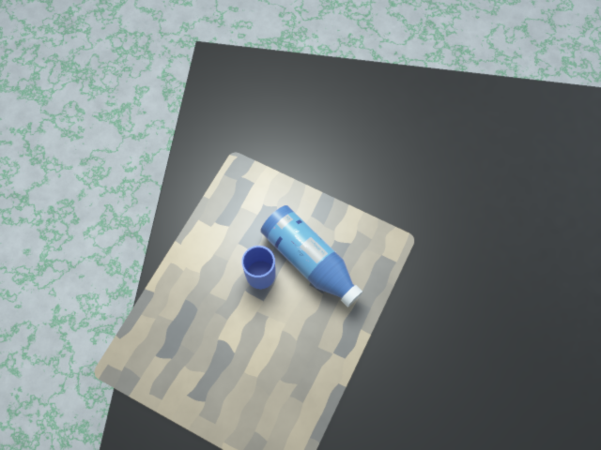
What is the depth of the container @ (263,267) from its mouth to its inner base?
6 centimeters
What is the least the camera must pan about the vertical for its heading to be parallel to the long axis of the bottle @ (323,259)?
45 degrees
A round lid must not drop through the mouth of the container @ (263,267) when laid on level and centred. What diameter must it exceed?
4 centimeters
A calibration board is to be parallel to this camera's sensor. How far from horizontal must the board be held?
21 degrees
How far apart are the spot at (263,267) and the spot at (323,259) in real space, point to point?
10 centimeters
